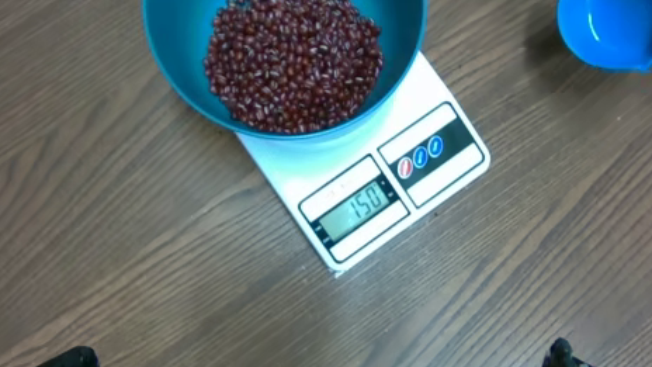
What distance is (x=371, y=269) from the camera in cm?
35.6

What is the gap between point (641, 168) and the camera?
1.232ft

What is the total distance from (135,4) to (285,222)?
8.58 inches

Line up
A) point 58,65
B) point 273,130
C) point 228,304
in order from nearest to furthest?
1. point 273,130
2. point 228,304
3. point 58,65

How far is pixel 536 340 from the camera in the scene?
1.153 feet

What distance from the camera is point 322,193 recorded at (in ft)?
1.123

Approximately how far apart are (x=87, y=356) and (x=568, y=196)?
37.4cm

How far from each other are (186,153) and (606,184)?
0.342 metres

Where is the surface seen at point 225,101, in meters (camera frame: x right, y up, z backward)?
(-0.069, 0.056, -0.321)

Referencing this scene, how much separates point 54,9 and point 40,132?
10.3 centimetres

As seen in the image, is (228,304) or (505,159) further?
(505,159)

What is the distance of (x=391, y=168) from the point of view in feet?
1.143

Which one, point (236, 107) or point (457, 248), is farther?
point (457, 248)

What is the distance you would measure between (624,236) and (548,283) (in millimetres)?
75

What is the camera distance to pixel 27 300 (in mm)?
343

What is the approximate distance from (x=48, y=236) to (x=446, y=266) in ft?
1.023

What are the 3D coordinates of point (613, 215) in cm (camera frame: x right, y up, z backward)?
(23.5, -2.7, -36.9)

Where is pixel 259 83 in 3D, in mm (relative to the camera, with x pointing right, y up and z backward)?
(-45, 67, -315)

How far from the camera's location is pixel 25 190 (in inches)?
14.03

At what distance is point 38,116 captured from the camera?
36.6 cm

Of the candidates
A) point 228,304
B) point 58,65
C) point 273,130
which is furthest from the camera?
point 58,65

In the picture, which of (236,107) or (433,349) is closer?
(236,107)

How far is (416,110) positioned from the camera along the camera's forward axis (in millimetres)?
353
